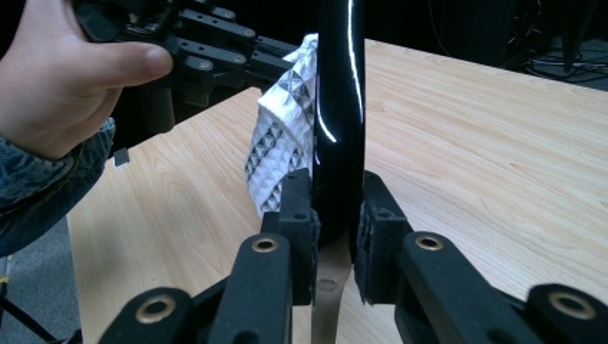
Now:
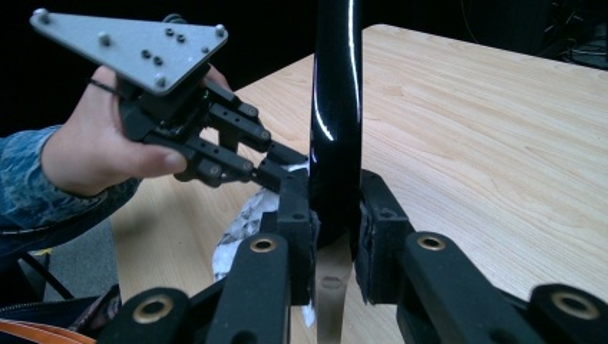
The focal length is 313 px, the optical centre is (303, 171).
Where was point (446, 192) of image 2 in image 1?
[436, 214]
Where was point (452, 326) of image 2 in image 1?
on the gripper
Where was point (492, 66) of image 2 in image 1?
[470, 81]
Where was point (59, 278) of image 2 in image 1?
[21, 309]
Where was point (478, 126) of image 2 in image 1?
[462, 143]
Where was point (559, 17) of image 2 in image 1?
[521, 31]
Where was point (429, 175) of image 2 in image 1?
[417, 196]
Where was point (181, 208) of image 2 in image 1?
[153, 239]
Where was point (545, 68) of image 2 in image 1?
[521, 82]
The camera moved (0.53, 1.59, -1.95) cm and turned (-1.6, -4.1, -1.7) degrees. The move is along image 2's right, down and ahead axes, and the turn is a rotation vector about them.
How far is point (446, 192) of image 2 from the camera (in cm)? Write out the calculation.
Same point in image 1: (436, 214)
Lens distortion: small
With the camera's turn undone = (436, 214) rotated by (1.6, 4.1, 1.7) degrees = (461, 211)
Shift in y = 211 - 192 = 19 px
Pixels from centre = 211 - 171 = 40 px
Depth = (focal length · move down - pixels from centre · move ahead) / shift = (313 · 1.59 - 40 · (-1.95)) / 19 = (497.67 - (-78)) / 19 = 575.67 / 19 = 30.3 cm
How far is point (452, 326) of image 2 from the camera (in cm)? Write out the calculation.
Same point in image 1: it moves with the camera, so can't triangulate
Depth by eye ≈ 4.9 cm
